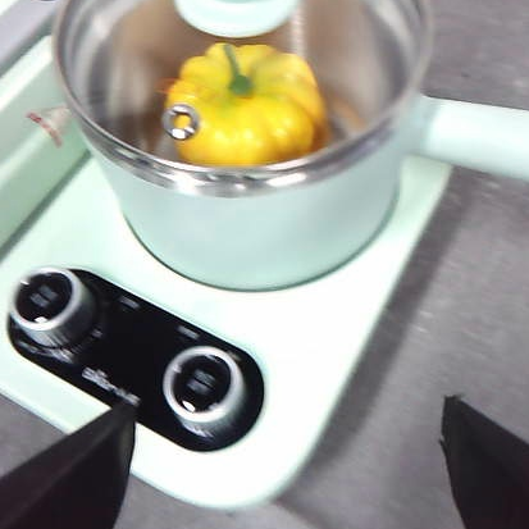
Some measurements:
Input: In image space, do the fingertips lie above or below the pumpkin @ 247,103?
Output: The fingertips appear below the pumpkin @ 247,103 in the photo.
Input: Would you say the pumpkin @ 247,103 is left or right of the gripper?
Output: It's left for the pumpkin @ 247,103.
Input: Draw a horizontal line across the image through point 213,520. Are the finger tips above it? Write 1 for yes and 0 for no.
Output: 1.
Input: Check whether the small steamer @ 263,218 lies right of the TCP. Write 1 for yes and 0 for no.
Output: 0
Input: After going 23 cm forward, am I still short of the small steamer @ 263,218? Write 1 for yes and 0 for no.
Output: 0
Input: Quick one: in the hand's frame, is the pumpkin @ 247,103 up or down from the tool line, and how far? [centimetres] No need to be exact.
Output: Move 5 cm up.
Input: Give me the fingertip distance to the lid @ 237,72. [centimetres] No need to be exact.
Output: About 20 cm from the lid @ 237,72.
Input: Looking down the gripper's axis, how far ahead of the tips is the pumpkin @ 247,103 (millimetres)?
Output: Roughly 184 mm ahead of the tips.
